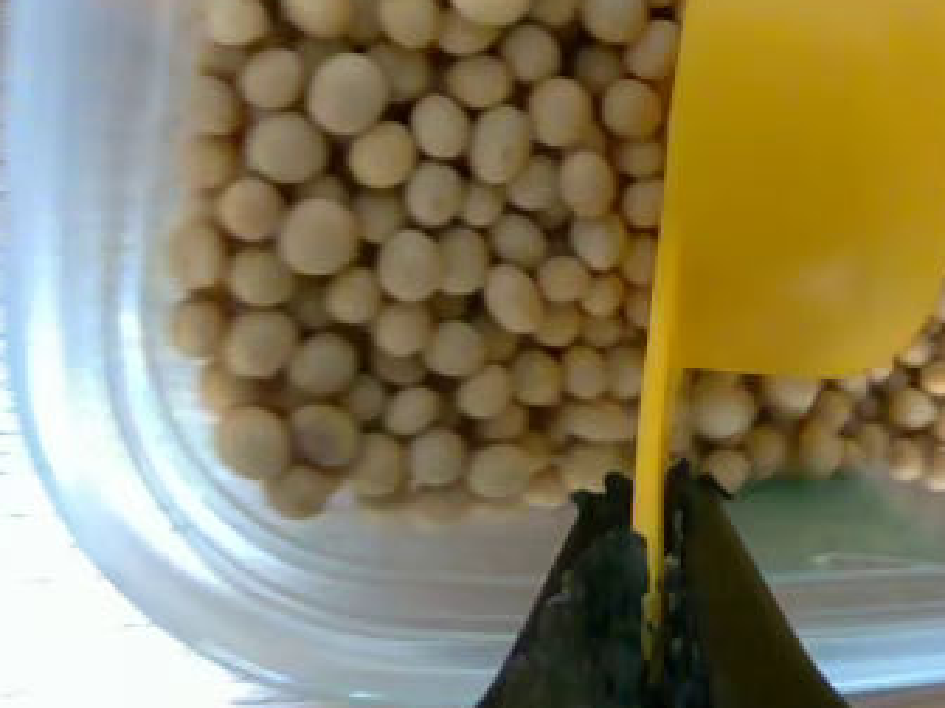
The yellow scoop at (x=833, y=23): nearer than 10 centimetres to the end effector's fingertips?
[A] Yes
[B] No
[A]
